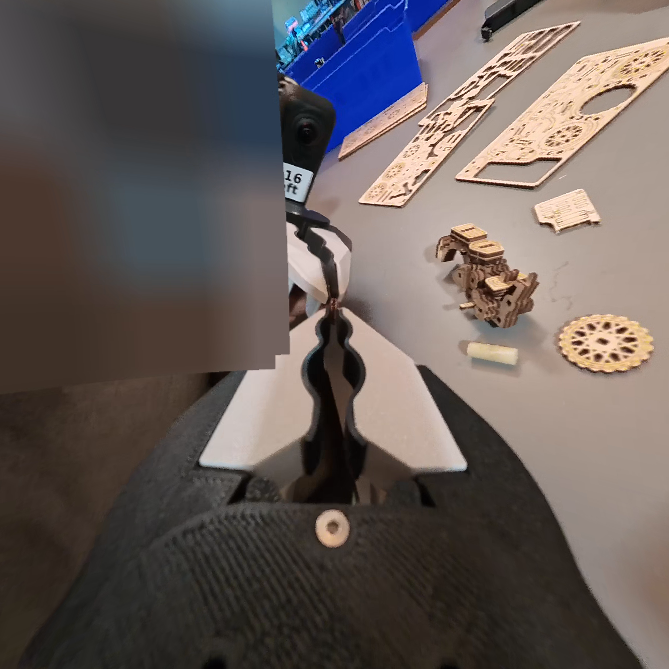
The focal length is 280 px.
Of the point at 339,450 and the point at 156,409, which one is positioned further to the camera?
the point at 339,450

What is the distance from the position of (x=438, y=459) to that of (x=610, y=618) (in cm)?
10.6

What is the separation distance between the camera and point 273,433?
71 millimetres

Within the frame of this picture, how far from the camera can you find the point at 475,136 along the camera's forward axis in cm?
31.4

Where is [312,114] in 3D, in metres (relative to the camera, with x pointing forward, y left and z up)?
(0.212, 0.017, 0.167)

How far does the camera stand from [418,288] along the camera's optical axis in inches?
9.38

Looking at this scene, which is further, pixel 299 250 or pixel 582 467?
pixel 299 250

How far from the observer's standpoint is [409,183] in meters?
0.34

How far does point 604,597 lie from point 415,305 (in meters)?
0.18

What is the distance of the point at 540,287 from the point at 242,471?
200 millimetres

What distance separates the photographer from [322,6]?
13.238 feet

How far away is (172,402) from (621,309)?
0.26m

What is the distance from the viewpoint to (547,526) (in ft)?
0.18

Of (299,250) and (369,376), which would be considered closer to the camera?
(369,376)

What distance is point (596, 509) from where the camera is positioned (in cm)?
11.4

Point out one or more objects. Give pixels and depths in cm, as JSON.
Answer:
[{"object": "white cylinder", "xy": [492, 354], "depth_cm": 16.4}, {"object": "blue bin", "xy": [362, 72], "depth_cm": 47.9}, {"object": "small panel", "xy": [566, 210], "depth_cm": 19.4}, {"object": "wooden gear wheel", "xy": [606, 342], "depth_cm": 14.2}]

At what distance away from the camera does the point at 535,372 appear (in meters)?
0.15

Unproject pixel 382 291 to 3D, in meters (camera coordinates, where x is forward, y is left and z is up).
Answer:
(0.263, -0.045, 0.040)
